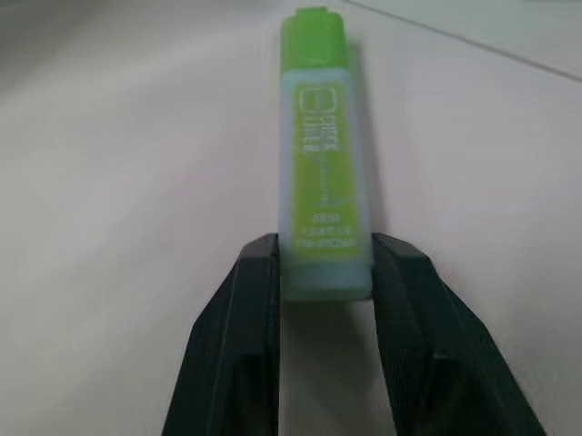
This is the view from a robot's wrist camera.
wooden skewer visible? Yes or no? no
Can you see the highlighter? Yes or no? yes
